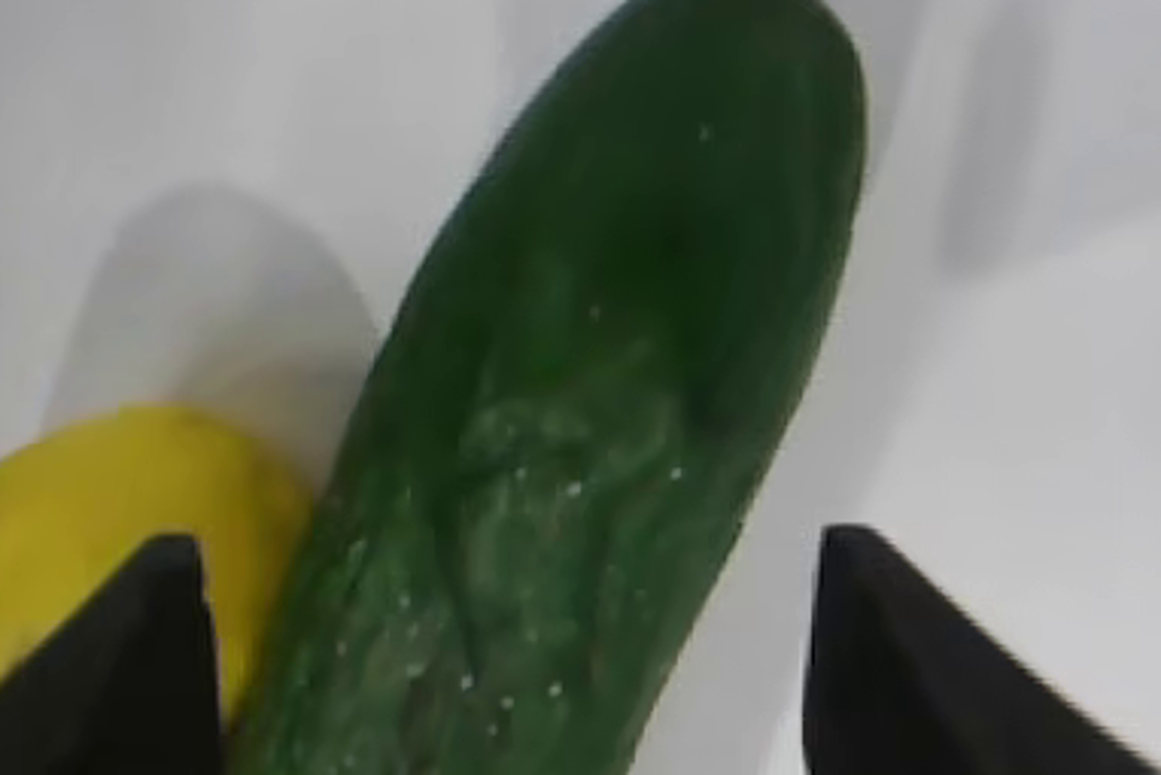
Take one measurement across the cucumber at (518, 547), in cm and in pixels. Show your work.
Real size ≈ 4.4 cm
Endpoints: (332, 477), (696, 615)
Apparent size = sqrt((696 - 332)^2 + (615 - 477)^2) = 389 px
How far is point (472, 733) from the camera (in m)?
0.160
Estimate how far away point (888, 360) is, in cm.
17.5
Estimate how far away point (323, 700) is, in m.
0.167
